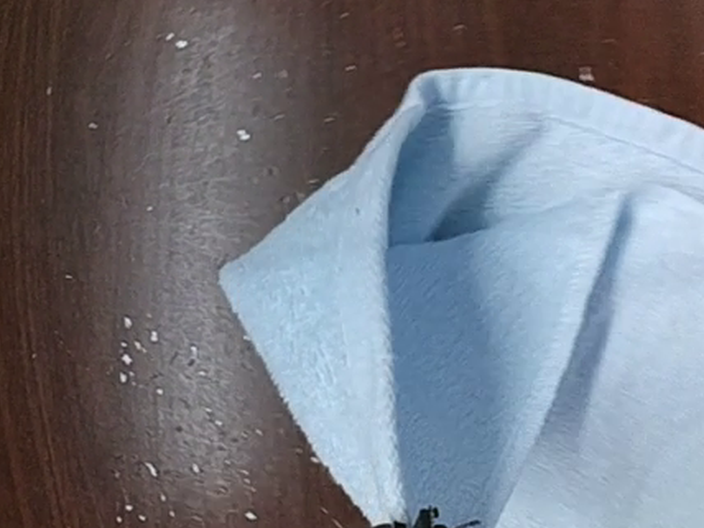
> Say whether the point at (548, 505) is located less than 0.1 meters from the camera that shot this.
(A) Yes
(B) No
B
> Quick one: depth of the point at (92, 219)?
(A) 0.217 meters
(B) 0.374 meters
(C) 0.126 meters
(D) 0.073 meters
A
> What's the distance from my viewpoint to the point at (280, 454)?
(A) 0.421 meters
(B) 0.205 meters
B
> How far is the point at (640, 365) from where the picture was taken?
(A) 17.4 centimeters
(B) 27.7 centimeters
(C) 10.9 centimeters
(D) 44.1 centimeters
A
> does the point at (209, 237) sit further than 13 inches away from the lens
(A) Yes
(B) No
B
